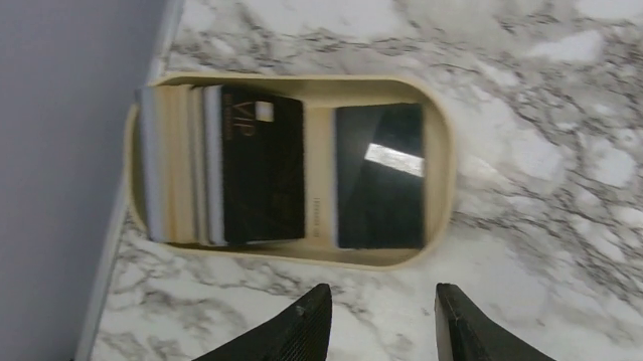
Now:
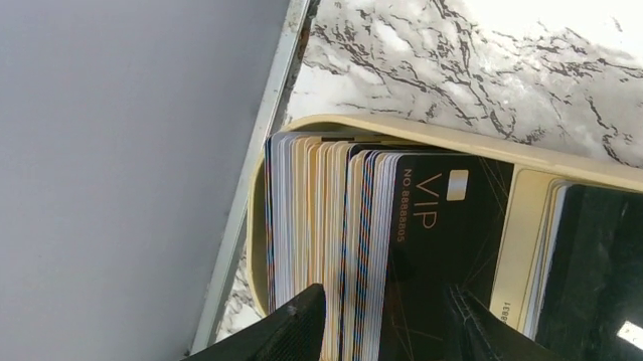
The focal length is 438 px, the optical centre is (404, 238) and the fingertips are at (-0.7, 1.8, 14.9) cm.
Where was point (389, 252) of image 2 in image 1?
[222, 150]
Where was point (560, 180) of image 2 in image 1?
[332, 109]
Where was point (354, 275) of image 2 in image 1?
[201, 168]
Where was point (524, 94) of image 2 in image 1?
[304, 66]
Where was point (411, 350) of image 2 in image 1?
[247, 224]
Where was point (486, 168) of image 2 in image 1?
[284, 104]
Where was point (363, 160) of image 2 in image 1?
[199, 92]
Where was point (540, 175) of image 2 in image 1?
[321, 110]
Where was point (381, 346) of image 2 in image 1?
[224, 216]
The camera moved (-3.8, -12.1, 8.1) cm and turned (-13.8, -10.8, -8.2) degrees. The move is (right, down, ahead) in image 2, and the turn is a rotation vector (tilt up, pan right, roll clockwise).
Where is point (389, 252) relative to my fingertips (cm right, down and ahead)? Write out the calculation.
Same point in image 1: (222, 150)
Lens distortion: small
With the camera's turn undone = (222, 150) rotated by (13.8, 10.8, 8.2) degrees = (324, 20)
Shift in y = 20 - 252 = -232 px
Pixels from centre = 20 - 238 = -218 px
Depth = (focal length * move down - pixels from centre * move ahead) / shift = (438 * (-12.1) - (-218) * 8.1) / (-232) = (-5299.8 - (-1765.8)) / (-232) = -3534 / (-232) = 15.2 cm
Right of the camera = (x - centre x) * depth / focal length = (389 - 404) * 15.2 / 438 = -0.5 cm
Down from the camera = (y - centre y) * depth / focal length = (252 - 238) * 15.2 / 438 = 0.5 cm
From the fingertips = (right, down, depth) - fingertips = (-0.5, 0.5, 15.2) - (-0.7, 1.8, 14.9) = (0.2, -1.3, 0.3) cm
If I closed now, would that point be between the fingertips? maybe
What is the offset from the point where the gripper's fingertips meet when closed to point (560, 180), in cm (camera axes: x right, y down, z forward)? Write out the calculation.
Same point in image 1: (332, 109)
Lens distortion: small
With the camera's turn undone = (332, 109) rotated by (13.8, 10.8, 8.2) degrees = (441, -19)
Shift in y = -19 - 180 = -199 px
Pixels from centre = -19 - 238 = -257 px
Depth = (focal length * move down - pixels from centre * move ahead) / shift = (438 * (-12.1) - (-257) * 8.1) / (-199) = (-5299.8 - (-2081.7)) / (-199) = -3218.1 / (-199) = 16.2 cm
Right of the camera = (x - centre x) * depth / focal length = (560 - 404) * 16.2 / 438 = 5.8 cm
Down from the camera = (y - centre y) * depth / focal length = (180 - 238) * 16.2 / 438 = -2.1 cm
From the fingertips = (right, down, depth) - fingertips = (5.8, -2.1, 16.2) - (-0.7, 1.8, 14.9) = (6.5, -3.9, 1.3) cm
If I closed now, would that point be between the fingertips? no
